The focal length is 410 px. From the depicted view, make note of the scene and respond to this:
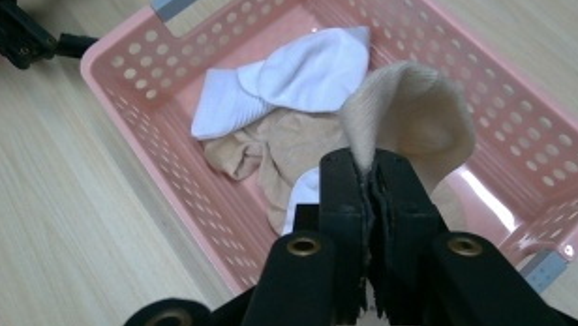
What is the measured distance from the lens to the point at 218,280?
12.26 inches

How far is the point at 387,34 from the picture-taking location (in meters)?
0.327

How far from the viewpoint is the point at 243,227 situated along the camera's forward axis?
12.48 inches

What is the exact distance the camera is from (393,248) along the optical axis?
77 mm

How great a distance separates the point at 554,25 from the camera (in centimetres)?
32.6

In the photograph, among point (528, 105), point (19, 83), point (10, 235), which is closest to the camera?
point (528, 105)

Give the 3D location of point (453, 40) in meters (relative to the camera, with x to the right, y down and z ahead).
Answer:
(0.109, -0.082, 0.260)

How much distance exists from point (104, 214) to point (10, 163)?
0.106 m

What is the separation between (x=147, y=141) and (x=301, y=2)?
0.192 m

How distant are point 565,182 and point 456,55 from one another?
0.111 m

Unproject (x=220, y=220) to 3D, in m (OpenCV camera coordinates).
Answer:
(-0.048, 0.041, 0.297)

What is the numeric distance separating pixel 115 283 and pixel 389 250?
299mm

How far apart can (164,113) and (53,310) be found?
0.174m

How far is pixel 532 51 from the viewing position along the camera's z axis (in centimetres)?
32.3

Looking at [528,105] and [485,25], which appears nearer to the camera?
[528,105]

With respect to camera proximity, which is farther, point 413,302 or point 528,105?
point 528,105

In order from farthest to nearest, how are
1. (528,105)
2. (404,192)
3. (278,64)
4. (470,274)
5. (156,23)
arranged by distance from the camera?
(278,64) → (156,23) → (528,105) → (404,192) → (470,274)

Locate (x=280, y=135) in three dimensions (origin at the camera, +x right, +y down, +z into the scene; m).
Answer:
(-0.006, -0.021, 0.316)

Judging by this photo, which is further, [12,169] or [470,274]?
[12,169]

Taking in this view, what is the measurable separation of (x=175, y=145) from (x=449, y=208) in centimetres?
22.3

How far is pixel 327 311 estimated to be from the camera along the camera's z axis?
0.190 ft

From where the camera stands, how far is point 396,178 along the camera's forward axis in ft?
0.300

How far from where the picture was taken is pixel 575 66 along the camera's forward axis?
312 mm
